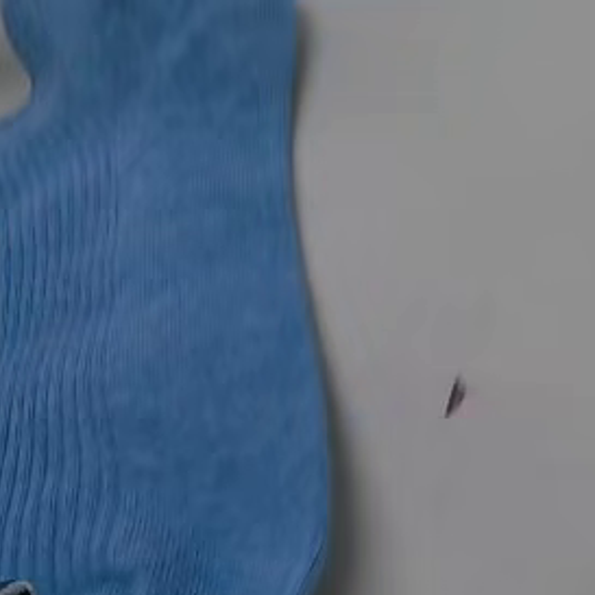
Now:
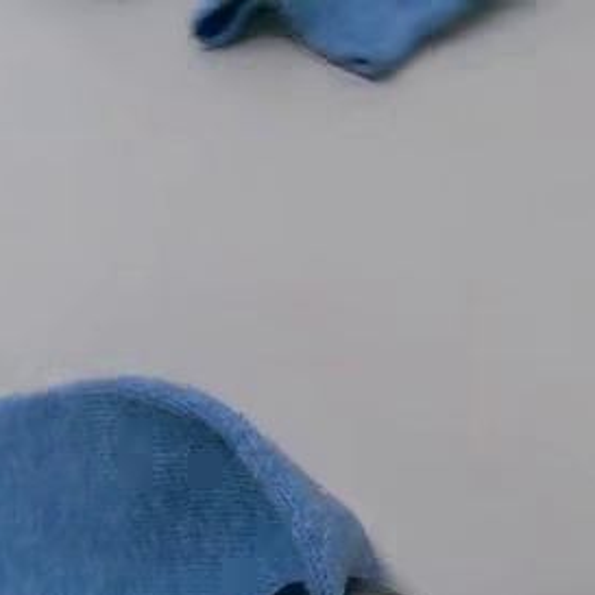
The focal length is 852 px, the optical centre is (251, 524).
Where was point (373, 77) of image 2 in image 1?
out of view
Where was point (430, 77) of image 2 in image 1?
out of view
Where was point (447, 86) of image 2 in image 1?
out of view
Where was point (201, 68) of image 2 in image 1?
out of view
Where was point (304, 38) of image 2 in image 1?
out of view
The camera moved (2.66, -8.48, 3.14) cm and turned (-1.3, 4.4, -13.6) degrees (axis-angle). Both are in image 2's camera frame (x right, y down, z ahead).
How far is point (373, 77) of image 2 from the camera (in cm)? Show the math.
Match in image 1: out of view, so can't triangulate
Depth by eye ~ 20.2 cm
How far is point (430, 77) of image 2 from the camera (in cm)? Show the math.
Match in image 1: out of view, so can't triangulate
Depth by eye ~ 19.8 cm
